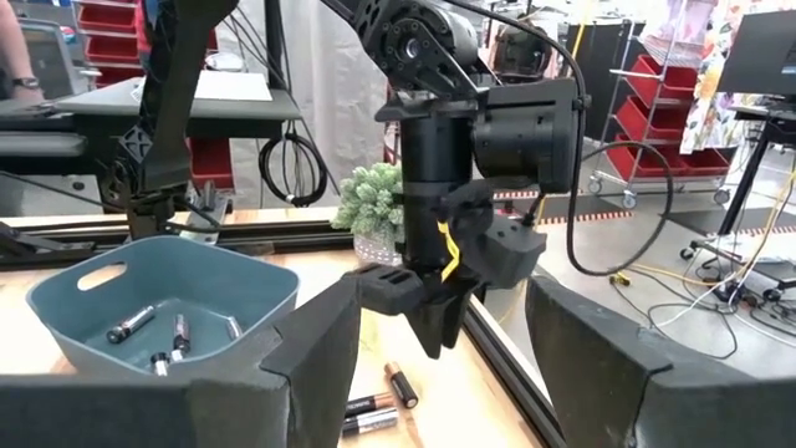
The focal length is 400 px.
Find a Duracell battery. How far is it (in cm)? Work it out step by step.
Pixel: (402, 387)
Edges: (388, 364), (414, 407)
Size in pixels = √((414 − 388)² + (407 − 364)²) = 50 px
True size ≈ 4.8 cm
Depth = focal length × true size ÷ size in pixels = 400 × 4.8 ÷ 50 = 38.4 cm
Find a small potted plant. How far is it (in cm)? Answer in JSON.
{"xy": [368, 212], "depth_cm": 51.0}
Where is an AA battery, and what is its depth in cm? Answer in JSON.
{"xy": [131, 325], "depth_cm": 40.3}
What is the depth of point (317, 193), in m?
1.39
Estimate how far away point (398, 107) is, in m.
0.31
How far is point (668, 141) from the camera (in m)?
3.38
